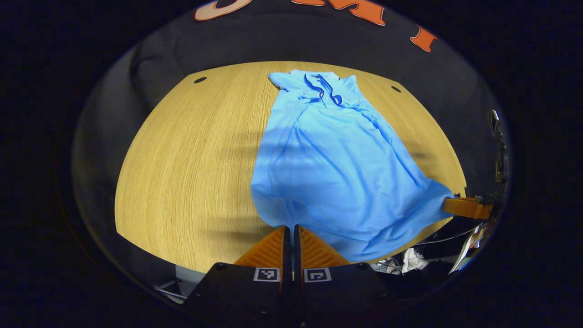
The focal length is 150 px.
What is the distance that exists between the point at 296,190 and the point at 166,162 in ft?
0.898

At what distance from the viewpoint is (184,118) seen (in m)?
0.284

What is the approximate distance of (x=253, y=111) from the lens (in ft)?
0.984

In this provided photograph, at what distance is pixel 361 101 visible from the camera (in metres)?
0.337

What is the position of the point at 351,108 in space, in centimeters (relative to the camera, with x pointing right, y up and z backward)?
(15.7, 17.3, -32.2)

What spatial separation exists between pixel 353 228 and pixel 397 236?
9.1 centimetres

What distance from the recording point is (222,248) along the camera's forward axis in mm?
166

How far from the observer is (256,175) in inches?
8.75

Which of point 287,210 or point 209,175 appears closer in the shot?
point 287,210

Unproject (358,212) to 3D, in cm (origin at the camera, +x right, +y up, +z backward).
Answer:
(10.6, -7.9, -20.2)

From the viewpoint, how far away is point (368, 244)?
6.72 inches

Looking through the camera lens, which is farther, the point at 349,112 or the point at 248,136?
the point at 349,112

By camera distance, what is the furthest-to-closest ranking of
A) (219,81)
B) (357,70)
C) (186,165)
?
(357,70), (219,81), (186,165)

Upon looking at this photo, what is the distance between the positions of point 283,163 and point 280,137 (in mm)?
58

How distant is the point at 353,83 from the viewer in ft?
1.221

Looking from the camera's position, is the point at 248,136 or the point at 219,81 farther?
the point at 219,81

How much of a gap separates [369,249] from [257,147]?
0.270 metres

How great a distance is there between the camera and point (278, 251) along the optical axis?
0.097 meters

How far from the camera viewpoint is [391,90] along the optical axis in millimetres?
442

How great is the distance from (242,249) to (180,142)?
271mm

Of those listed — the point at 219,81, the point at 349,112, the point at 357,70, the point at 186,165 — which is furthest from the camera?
the point at 357,70

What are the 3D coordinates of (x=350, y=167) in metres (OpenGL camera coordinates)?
(0.104, 0.000, -0.239)

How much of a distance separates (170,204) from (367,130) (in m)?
0.436
